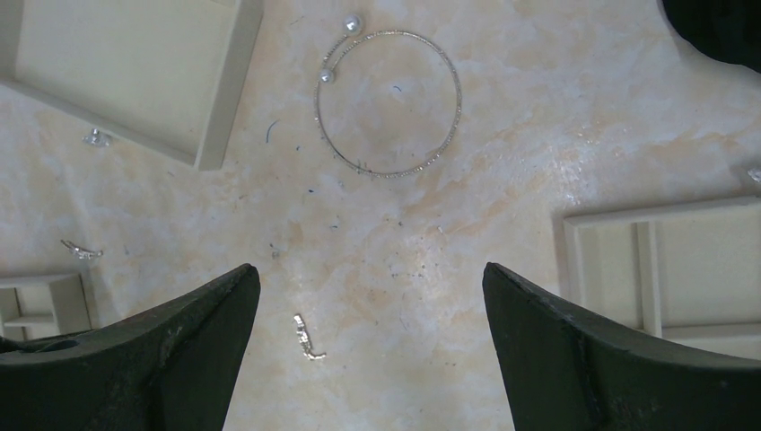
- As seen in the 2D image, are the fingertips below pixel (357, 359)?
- No.
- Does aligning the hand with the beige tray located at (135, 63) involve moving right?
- No
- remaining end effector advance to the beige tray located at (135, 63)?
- 0.234m in the pointing direction.
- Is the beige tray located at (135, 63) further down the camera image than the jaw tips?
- No.
